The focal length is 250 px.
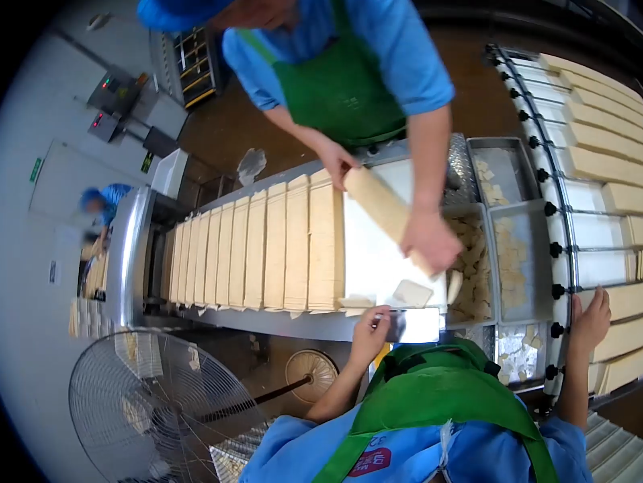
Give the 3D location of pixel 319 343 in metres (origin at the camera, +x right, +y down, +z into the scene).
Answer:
(-0.024, 0.709, 1.623)

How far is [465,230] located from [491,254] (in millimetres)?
195

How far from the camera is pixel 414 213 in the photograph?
0.462 meters

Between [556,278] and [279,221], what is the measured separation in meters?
0.775

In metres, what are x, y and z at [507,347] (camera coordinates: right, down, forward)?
(1.079, 0.620, 1.045)

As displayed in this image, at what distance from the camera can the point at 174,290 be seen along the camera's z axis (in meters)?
1.050

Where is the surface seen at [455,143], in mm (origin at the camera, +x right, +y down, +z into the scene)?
(865, -661, 1366)

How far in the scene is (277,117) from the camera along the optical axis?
2.055 ft

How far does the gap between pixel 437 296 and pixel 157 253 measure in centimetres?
144.1

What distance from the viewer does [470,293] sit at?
110.6 centimetres

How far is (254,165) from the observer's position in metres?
2.382

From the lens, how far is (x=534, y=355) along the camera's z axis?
3.154ft

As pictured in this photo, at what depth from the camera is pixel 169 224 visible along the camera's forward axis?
132.8 cm

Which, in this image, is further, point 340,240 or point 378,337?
point 340,240

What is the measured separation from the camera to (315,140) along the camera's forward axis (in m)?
0.602

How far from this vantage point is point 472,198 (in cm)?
126.4

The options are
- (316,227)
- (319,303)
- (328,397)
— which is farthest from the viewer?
(316,227)

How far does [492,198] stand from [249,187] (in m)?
1.362

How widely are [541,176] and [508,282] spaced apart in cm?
97.8

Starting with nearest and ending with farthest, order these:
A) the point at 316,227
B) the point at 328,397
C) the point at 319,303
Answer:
the point at 328,397, the point at 319,303, the point at 316,227

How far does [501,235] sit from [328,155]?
119.9cm

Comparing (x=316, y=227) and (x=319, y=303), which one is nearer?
(x=319, y=303)

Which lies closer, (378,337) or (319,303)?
(378,337)
